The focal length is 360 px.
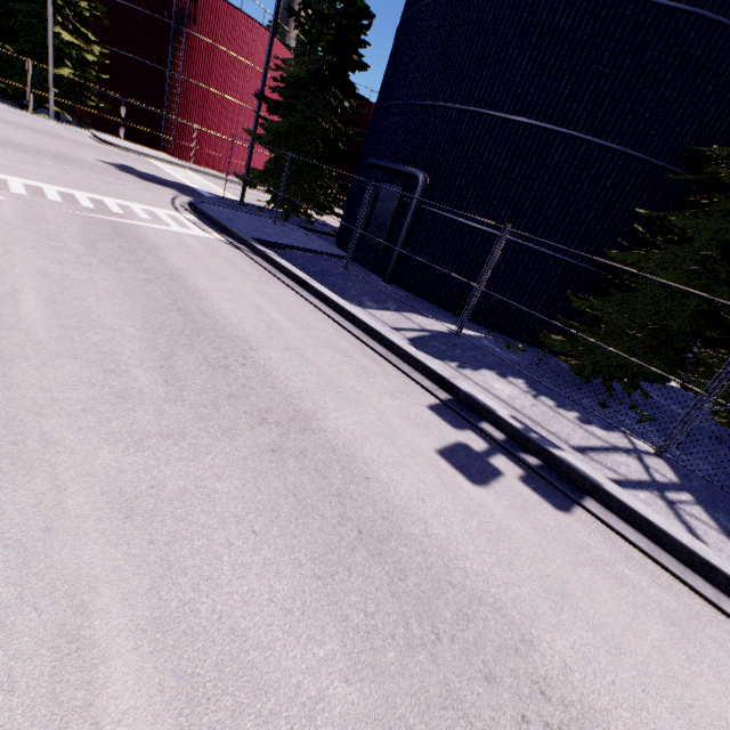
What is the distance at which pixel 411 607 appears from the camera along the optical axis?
2961 millimetres

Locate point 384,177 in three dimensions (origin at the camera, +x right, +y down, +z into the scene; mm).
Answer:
(785, -7382, 14359)

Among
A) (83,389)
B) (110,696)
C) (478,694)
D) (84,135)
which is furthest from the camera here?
(84,135)

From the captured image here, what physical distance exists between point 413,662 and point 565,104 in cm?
1336

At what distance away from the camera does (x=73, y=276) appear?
6105 millimetres

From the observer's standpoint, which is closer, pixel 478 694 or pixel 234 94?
pixel 478 694

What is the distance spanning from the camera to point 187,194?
1766 centimetres

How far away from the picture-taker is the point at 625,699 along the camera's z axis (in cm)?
288

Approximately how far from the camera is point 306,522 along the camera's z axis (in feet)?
11.0

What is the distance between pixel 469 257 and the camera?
1241cm

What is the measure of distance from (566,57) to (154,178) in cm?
1843

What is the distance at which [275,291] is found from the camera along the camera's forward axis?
8.99 meters

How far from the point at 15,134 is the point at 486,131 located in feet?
67.2

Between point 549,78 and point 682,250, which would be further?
point 549,78

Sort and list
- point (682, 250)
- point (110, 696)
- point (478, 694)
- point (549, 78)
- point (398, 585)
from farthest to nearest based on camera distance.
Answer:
1. point (549, 78)
2. point (682, 250)
3. point (398, 585)
4. point (478, 694)
5. point (110, 696)

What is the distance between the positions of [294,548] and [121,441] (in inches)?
76.0

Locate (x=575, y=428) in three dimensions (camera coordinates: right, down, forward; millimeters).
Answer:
(4450, 1339, 7719)

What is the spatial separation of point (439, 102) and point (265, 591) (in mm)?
14588

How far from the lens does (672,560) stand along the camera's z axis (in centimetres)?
457

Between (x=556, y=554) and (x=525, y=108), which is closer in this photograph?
(x=556, y=554)

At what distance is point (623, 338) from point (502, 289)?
393 cm

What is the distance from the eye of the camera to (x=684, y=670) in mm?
3303

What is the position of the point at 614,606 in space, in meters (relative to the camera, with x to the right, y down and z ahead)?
(2.52, 2.44, 3.69)
